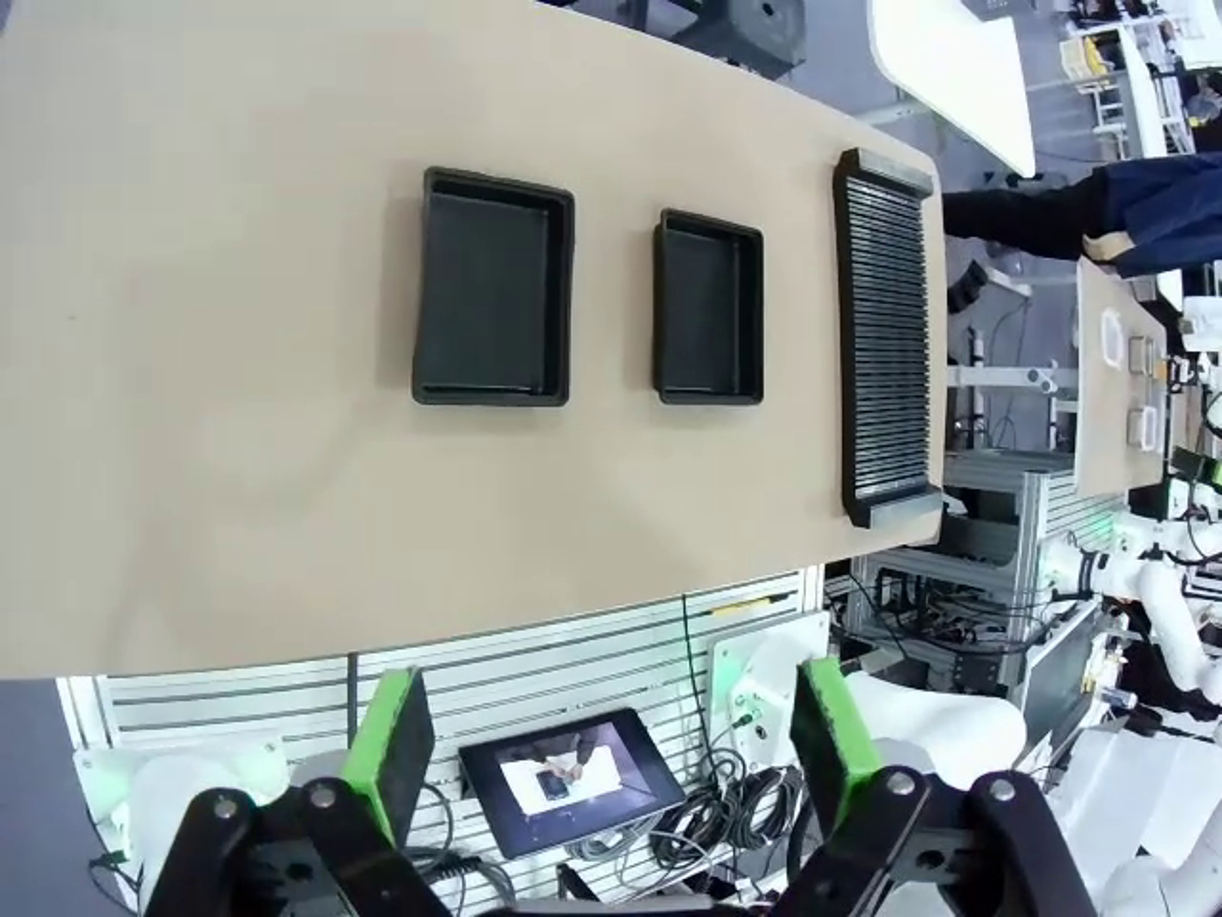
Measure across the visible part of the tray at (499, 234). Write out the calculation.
Physical size ≈ 12.7 cm
Edge pixels: (423, 286), (570, 291)
Size in the image = sqrt((570 - 423)^2 + (291 - 286)^2) = 147 px
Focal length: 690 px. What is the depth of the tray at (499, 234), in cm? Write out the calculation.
Depth = focal length * physical size / size in the image = 690 * 12.7 / 147 = 59.6 cm
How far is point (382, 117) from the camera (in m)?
0.500
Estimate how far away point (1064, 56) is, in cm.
352.0
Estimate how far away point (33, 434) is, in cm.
37.8
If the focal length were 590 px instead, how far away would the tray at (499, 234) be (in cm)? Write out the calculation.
Depth = focal length * physical size / size in the image = 590 * 12.7 / 147 = 51.0 cm
